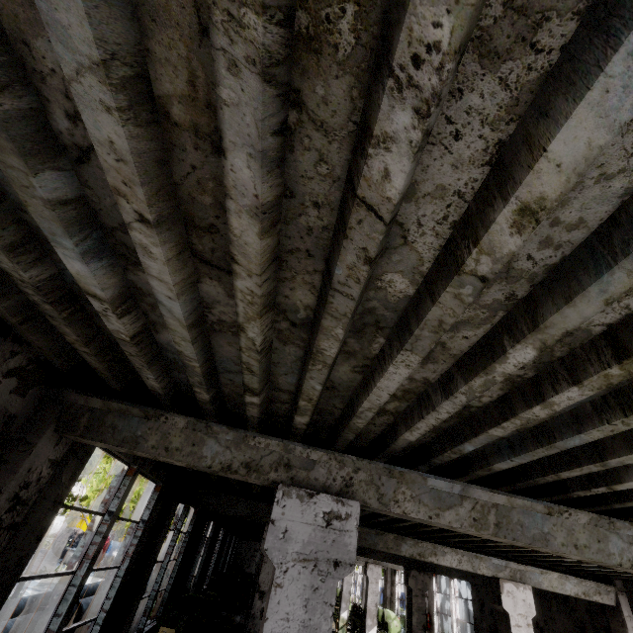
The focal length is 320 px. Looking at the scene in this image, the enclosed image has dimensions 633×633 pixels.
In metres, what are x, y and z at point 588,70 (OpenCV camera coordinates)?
(0.73, -0.66, 0.84)

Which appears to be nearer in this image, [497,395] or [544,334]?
[544,334]

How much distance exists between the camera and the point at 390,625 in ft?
59.5

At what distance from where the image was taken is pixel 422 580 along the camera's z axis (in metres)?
12.6

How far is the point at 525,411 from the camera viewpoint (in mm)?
2260

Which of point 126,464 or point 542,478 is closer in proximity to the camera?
point 542,478

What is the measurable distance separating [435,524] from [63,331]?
13.2ft

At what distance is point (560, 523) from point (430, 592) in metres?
18.8

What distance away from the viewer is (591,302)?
4.56 feet

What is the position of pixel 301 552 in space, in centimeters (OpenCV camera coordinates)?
(-14, 211, 283)

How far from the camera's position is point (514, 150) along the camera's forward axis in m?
1.08

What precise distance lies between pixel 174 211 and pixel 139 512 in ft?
26.3

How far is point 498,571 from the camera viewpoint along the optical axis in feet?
26.6

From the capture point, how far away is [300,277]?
6.06 feet

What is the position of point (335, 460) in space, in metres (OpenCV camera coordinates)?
(0.20, 1.51, 3.31)

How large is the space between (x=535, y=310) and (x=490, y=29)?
120 centimetres

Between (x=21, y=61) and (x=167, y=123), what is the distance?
56 centimetres

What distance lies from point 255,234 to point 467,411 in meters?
2.42

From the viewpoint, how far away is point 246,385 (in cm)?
281

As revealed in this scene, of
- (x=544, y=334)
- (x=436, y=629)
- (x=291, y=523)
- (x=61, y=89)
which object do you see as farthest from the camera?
(x=436, y=629)

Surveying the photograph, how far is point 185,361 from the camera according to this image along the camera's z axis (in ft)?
8.71

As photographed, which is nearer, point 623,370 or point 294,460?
point 623,370

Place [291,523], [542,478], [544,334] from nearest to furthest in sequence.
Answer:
[544,334], [291,523], [542,478]
